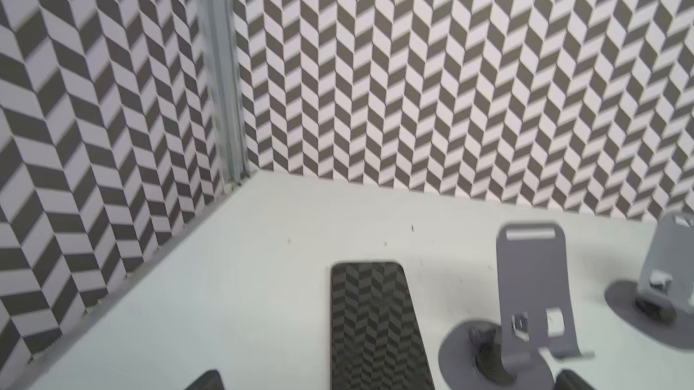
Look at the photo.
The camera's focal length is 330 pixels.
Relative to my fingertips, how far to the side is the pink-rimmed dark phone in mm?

4 mm right

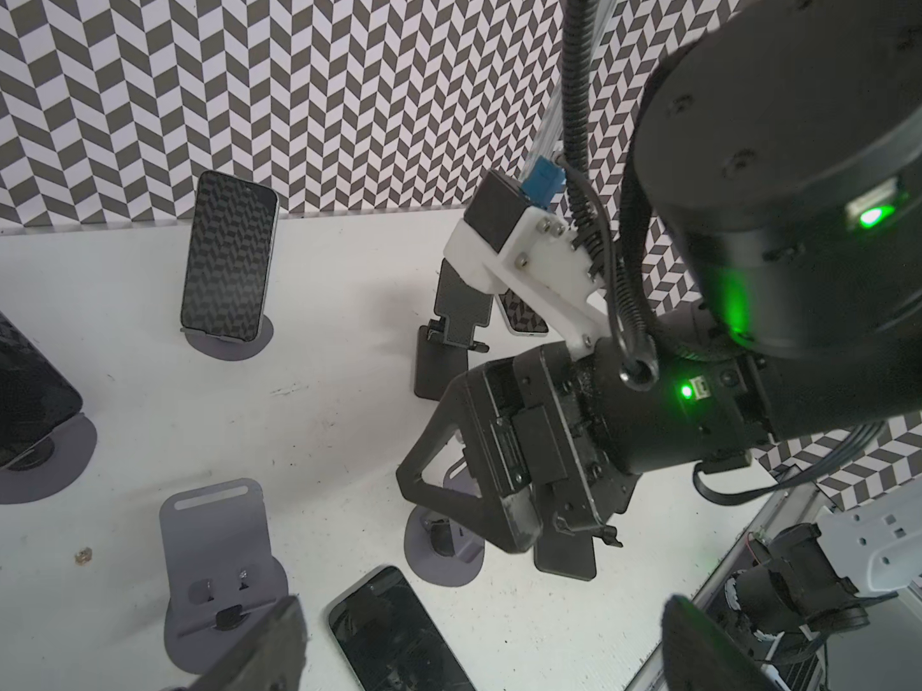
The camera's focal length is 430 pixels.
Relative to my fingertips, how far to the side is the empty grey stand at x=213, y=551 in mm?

171 mm left

